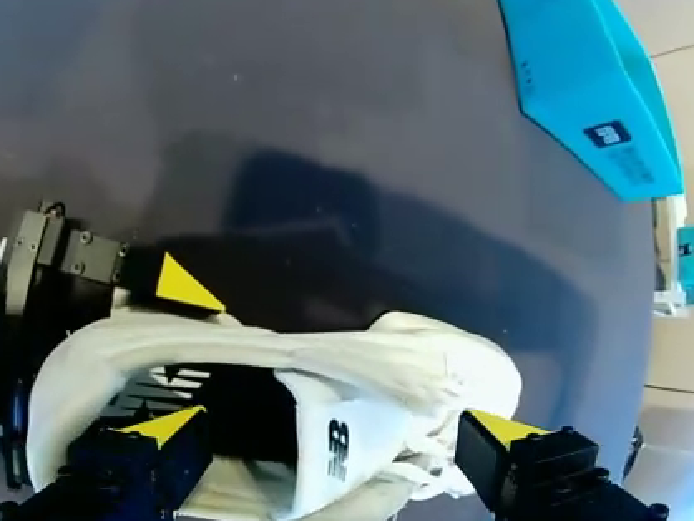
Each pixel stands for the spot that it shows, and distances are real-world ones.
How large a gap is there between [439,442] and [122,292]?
17.1 centimetres

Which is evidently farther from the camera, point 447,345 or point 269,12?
point 269,12

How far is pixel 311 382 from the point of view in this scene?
0.104 m

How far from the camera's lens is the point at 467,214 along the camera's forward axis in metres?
0.279

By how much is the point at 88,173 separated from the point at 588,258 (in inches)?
21.02

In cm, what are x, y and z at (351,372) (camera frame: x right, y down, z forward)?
(0.1, 3.6, 10.8)

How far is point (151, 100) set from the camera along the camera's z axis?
0.172m

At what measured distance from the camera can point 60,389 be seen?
0.068 meters

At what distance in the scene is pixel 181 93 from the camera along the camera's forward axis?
7.10 inches

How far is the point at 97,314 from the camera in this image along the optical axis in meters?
0.152

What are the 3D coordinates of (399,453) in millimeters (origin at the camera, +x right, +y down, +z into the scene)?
(24, 84, 134)

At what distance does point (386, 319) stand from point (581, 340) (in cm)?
33.1

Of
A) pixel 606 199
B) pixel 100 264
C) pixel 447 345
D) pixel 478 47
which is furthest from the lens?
pixel 606 199

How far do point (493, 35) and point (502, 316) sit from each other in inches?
13.20

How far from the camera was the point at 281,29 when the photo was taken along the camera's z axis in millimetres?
213

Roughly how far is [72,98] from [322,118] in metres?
0.168

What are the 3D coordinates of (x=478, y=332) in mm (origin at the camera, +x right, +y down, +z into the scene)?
(113, 60, 278)

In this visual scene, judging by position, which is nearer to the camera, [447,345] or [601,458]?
[447,345]

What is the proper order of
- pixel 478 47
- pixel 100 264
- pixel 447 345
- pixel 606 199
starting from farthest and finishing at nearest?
pixel 606 199, pixel 478 47, pixel 447 345, pixel 100 264

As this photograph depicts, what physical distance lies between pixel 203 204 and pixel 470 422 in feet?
0.561

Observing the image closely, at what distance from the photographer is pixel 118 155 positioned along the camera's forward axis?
0.162 m

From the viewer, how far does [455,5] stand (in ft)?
1.022

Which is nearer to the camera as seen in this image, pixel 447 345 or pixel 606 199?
pixel 447 345
